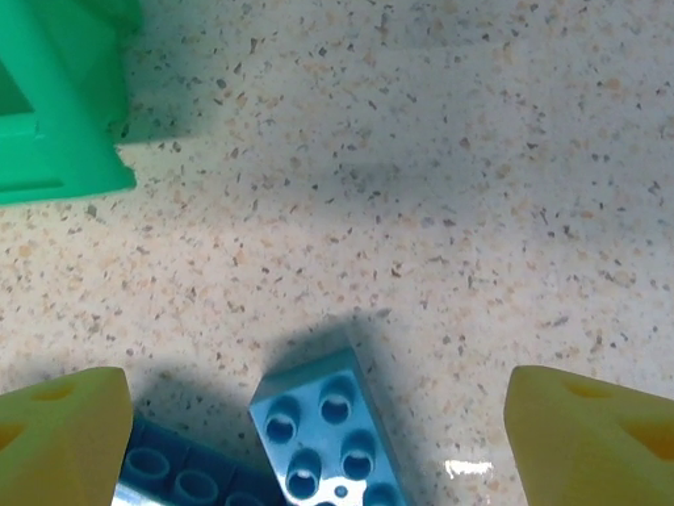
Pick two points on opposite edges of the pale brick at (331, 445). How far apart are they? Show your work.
Physical size ≈ 3.2 cm
Opposite edges: (272, 468), (379, 427)
Apparent size = √((379 - 272)² + (468 - 427)²) = 115 px
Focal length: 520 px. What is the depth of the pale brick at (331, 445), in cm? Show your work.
Distance = focal length · physical size / apparent size = 520 · 3.2 / 115 = 14.5 cm
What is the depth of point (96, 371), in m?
0.085
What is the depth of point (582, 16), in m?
0.153
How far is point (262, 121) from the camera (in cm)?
16.2
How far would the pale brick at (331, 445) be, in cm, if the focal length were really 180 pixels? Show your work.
Distance = focal length · physical size / apparent size = 180 · 3.2 / 115 = 5.0 cm
